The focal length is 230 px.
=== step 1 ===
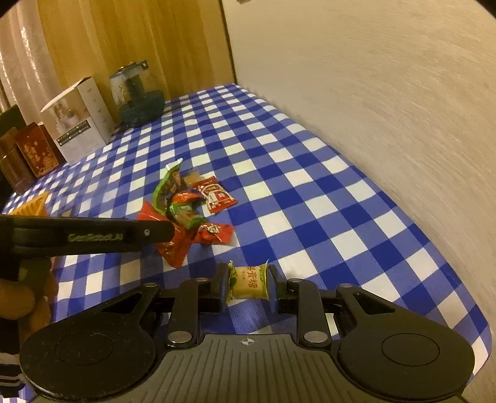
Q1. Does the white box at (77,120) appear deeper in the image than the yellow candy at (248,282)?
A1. Yes

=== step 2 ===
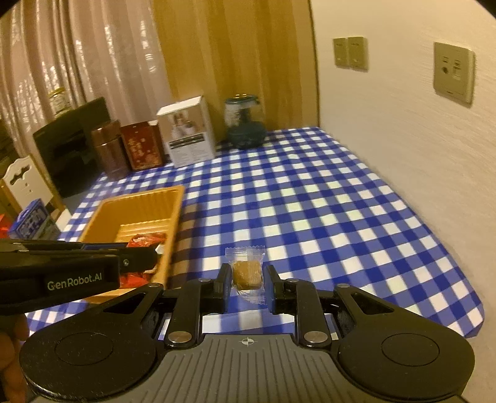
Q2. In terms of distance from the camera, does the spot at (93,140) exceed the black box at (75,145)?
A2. No

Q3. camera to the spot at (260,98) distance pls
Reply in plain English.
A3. About 72.1 cm from the camera.

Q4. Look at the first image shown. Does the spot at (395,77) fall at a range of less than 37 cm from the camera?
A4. Yes

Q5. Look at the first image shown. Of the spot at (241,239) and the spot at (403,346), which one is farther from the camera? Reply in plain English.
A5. It's the spot at (241,239).

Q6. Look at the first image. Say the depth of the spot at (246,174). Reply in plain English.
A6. It's roughly 30.2 cm from the lens.

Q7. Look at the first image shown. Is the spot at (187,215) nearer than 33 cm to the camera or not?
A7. Yes

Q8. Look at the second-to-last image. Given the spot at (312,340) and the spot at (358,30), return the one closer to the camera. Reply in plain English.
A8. That's the spot at (312,340).

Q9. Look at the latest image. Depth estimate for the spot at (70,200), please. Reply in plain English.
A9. It's 90.9 cm away.

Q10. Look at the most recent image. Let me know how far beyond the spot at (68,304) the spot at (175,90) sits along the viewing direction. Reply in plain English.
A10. Depth difference is 34.1 cm.

